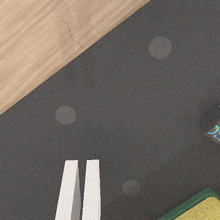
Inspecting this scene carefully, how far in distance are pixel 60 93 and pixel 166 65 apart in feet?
0.163

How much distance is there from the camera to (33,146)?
0.163 metres

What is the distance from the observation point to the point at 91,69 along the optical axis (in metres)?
0.146

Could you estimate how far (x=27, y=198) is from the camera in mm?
176

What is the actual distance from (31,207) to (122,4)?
0.116 m

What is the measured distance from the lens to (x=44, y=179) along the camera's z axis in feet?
0.562

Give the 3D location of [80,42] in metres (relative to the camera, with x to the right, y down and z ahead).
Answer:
(-0.013, -0.030, 0.143)

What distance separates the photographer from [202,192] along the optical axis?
172 millimetres

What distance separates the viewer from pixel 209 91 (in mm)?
151

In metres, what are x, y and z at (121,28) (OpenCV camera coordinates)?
(0.005, -0.035, 0.139)

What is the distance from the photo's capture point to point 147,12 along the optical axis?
136 millimetres

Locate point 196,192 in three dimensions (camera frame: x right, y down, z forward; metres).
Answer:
(0.047, 0.044, 0.175)

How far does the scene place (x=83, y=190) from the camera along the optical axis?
17.4cm

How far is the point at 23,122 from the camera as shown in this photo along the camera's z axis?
157mm

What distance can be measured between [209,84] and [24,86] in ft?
0.280
